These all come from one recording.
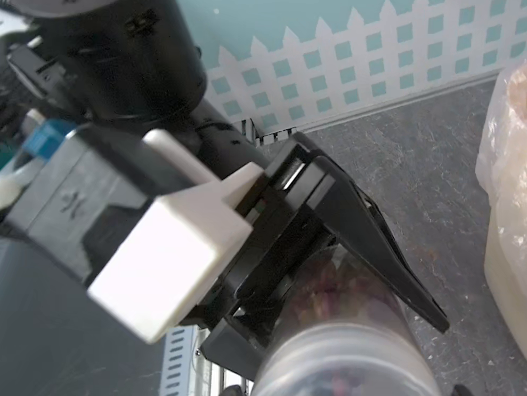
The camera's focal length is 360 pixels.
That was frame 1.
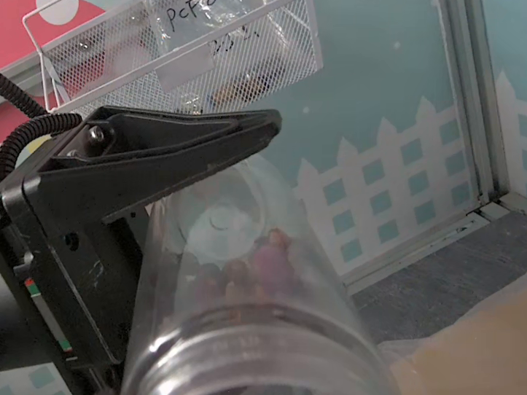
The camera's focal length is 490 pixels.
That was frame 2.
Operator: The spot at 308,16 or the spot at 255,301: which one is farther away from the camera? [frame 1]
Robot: The spot at 308,16.
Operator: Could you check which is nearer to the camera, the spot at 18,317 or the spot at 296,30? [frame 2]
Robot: The spot at 18,317.
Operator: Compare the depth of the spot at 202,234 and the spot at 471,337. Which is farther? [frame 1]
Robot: The spot at 471,337.
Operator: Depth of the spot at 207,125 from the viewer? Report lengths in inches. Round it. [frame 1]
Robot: 8 inches.
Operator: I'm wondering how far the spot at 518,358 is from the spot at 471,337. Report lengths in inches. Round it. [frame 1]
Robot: 2 inches.
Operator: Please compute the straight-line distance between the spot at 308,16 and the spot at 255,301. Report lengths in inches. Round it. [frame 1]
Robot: 22 inches.
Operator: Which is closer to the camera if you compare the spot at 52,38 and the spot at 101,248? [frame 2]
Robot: The spot at 101,248.
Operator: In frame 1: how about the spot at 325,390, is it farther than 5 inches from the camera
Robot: No.
